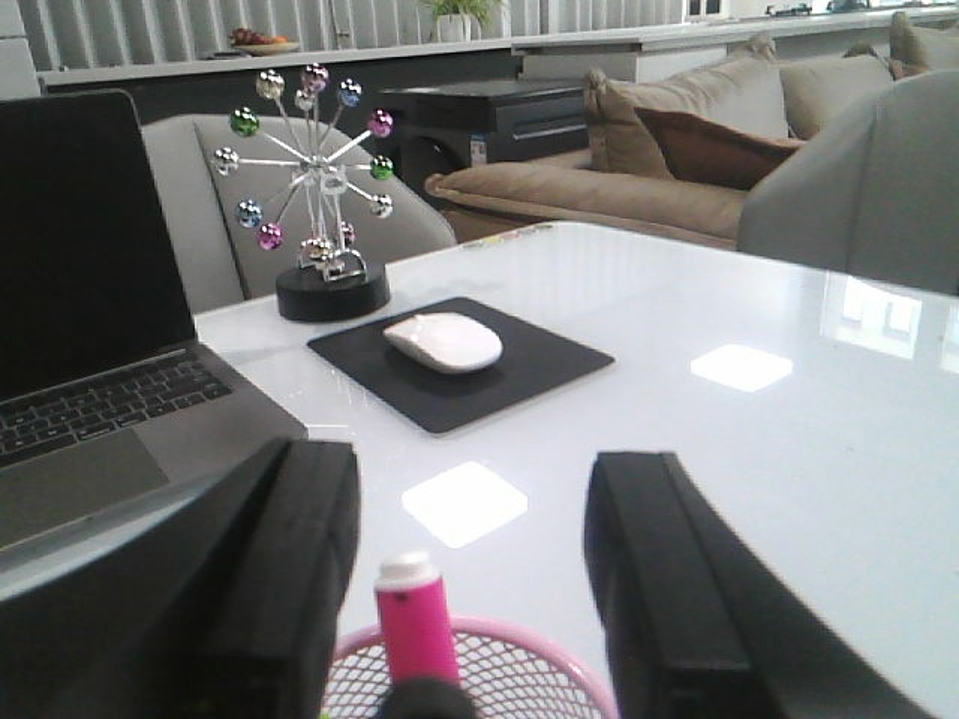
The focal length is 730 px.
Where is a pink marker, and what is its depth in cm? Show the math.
Position in the image: (411, 595)
Edges: (382, 626), (446, 614)
Apparent size = √((446 - 382)² + (626 - 614)²) = 65 px
Real size ≈ 1.5 cm
Distance from the camera = focal length × real size / apparent size = 730 × 1.5 / 65 = 16.8 cm
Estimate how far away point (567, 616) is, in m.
0.318
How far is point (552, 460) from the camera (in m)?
0.429
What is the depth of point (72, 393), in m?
0.528
